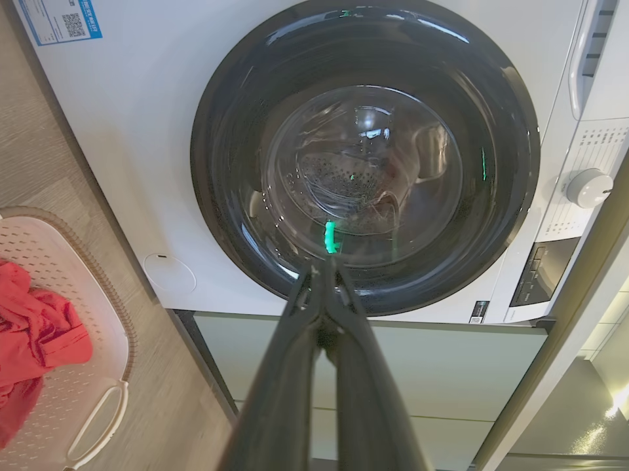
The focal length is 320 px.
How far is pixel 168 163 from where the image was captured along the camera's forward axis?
0.50m

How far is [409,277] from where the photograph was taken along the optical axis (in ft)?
1.72

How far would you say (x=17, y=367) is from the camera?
397mm

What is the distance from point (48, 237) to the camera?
37.8cm

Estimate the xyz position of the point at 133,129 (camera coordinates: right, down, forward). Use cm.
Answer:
(-26.6, -15.7, 47.7)

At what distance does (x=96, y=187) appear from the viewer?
0.58 metres

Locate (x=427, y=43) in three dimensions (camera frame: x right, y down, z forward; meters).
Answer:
(0.117, -0.201, 0.320)

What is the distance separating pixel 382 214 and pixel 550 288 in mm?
320

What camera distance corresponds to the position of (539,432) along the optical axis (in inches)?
47.73

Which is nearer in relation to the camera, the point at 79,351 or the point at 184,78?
the point at 184,78

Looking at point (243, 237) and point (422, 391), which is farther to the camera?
point (422, 391)

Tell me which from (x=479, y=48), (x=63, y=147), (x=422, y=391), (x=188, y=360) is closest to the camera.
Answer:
(x=479, y=48)

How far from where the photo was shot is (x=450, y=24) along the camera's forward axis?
11.99 inches

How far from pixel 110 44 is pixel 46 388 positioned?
471 millimetres

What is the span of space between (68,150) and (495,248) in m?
0.68

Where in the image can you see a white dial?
(588,187)

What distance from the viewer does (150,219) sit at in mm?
578

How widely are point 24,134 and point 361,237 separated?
520mm
